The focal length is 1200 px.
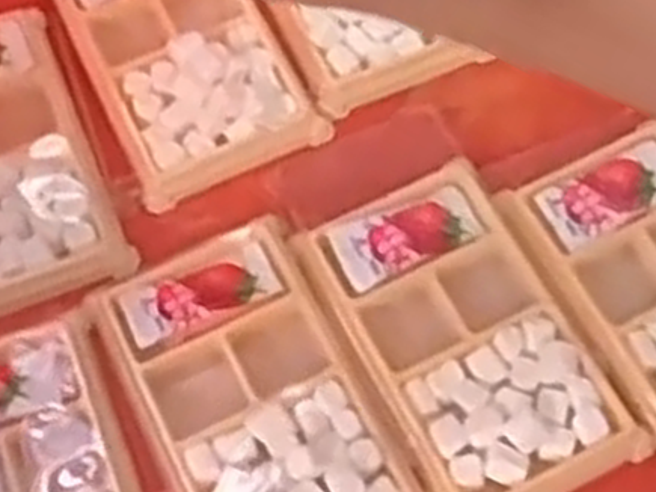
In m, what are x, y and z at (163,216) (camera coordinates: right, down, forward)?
(-0.065, -0.012, 0.481)

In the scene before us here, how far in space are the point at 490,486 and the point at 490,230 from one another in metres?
0.101

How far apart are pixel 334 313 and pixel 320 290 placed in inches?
0.43

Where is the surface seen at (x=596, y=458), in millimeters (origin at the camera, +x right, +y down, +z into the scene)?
(94, 74, 414)

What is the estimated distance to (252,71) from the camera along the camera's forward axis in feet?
1.613

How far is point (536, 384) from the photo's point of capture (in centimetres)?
42.5

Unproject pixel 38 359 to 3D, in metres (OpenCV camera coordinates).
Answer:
(-0.107, 0.042, 0.447)

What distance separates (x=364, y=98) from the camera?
50.0cm

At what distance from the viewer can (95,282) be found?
46.9 cm

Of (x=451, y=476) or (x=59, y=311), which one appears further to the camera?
(x=59, y=311)

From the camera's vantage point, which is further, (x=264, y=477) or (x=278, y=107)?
(x=278, y=107)

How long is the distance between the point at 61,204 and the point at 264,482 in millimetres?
140

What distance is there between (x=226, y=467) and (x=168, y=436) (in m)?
0.024

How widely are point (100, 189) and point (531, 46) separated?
0.227 m

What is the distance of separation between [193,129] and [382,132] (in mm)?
77

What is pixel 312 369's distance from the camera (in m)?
0.435

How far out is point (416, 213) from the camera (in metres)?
0.458

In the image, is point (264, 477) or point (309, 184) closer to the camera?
point (264, 477)

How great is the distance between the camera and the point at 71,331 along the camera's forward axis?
1.486 ft

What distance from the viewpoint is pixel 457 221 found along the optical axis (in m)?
0.461

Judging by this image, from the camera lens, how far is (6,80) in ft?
1.660
